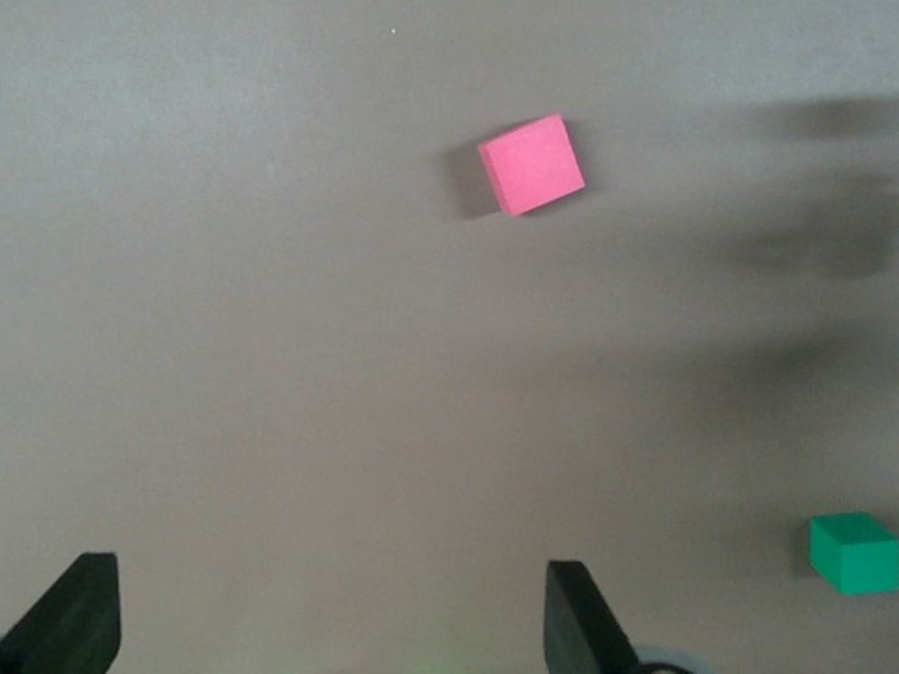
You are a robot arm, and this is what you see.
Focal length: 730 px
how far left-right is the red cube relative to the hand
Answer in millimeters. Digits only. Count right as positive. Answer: +126
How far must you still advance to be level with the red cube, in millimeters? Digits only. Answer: 398
